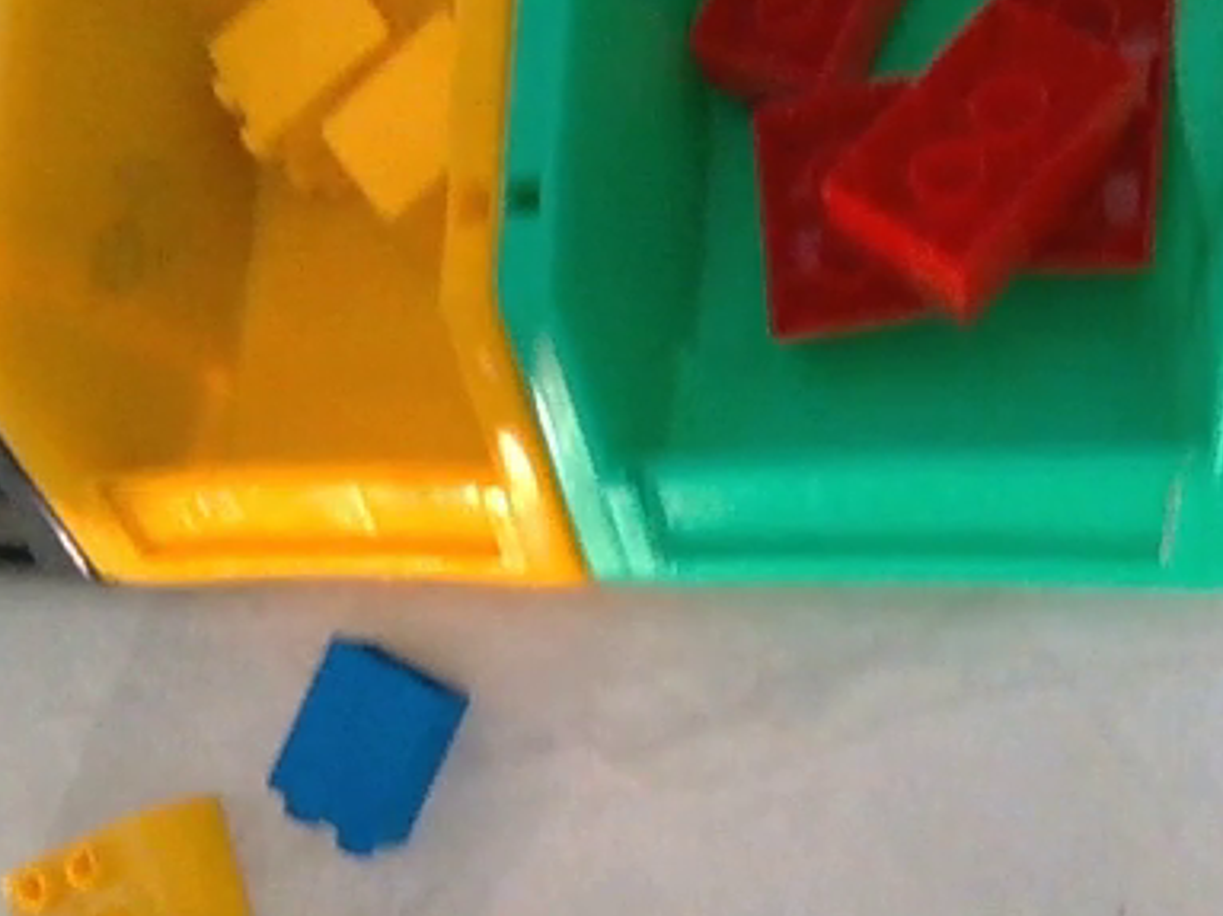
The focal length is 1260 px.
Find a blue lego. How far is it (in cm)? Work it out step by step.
Pixel: (368, 745)
Opposite edges: (329, 825), (403, 666)
Apparent size = sqrt((403 - 329)^2 + (825 - 666)^2) = 175 px
Actual size: about 3.9 cm
Depth = focal length * actual size / apparent size = 1260 * 3.9 / 175 = 28.1 cm
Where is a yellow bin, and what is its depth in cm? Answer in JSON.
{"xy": [247, 378], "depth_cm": 31.0}
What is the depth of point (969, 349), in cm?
25.3
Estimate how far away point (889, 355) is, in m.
0.258
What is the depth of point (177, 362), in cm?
29.3
